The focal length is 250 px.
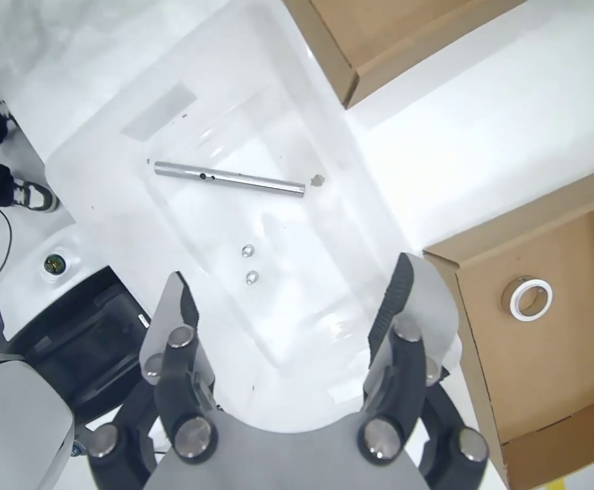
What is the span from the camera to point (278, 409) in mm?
319

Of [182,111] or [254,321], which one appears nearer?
[182,111]

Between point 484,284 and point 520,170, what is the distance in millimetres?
129

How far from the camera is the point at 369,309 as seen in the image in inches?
11.50

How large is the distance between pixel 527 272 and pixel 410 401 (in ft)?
1.027

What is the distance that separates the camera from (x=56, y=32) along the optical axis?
0.242 metres

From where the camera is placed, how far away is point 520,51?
236 millimetres

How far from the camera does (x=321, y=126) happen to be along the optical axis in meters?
0.255

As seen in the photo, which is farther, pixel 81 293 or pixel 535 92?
pixel 81 293

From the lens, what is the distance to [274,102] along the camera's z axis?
0.252m

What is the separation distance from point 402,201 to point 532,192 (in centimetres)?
14.5

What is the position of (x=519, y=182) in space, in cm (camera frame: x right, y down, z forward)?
(23.9, -6.7, 26.1)

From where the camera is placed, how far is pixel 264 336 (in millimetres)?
302

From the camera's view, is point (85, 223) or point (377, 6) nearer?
point (377, 6)

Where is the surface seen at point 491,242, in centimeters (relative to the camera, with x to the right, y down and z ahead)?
(17.3, -0.1, 21.9)

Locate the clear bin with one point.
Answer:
(72, 150)

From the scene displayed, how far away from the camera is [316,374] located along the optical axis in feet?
1.017

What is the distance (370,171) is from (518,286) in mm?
209
